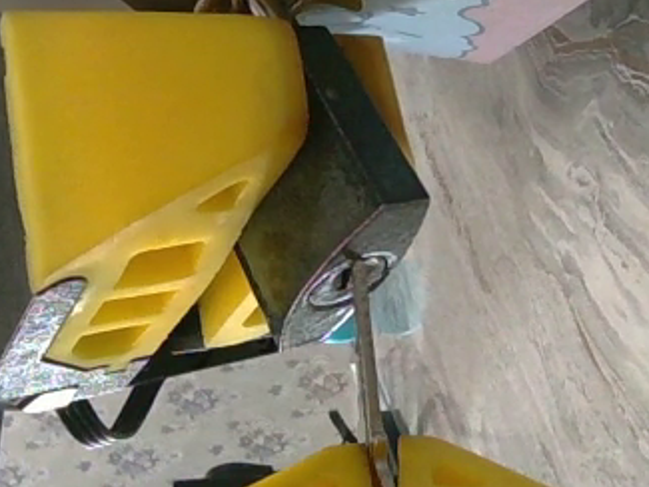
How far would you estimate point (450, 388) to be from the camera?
36.6cm

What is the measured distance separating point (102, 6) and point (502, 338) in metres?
0.187

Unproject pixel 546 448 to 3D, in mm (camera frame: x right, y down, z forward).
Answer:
(69, 64, 245)

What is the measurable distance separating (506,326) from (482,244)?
0.113 feet

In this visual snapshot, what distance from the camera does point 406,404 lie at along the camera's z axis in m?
0.492

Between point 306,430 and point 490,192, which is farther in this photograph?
point 306,430

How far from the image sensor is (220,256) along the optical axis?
0.095 metres

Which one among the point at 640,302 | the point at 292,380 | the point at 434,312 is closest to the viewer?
the point at 640,302

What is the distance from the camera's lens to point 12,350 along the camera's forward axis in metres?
0.095

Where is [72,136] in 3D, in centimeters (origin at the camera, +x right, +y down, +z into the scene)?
(-2.5, -1.1, 7.7)

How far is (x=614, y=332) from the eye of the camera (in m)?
0.186

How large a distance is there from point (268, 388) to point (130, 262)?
694 millimetres

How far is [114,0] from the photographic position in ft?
0.467

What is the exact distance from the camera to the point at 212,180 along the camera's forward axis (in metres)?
0.080

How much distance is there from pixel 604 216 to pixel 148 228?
0.133 meters

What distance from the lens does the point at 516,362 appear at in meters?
0.265

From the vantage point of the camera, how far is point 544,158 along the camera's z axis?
0.217 meters

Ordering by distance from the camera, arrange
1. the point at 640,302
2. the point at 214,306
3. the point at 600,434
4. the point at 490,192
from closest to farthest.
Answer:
the point at 214,306
the point at 640,302
the point at 600,434
the point at 490,192

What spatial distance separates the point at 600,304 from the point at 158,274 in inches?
5.29

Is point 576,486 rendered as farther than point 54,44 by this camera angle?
Yes

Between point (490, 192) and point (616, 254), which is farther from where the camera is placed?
point (490, 192)

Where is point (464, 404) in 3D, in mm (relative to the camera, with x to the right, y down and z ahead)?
(61, 70, 343)

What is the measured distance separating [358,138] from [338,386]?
2.344 feet
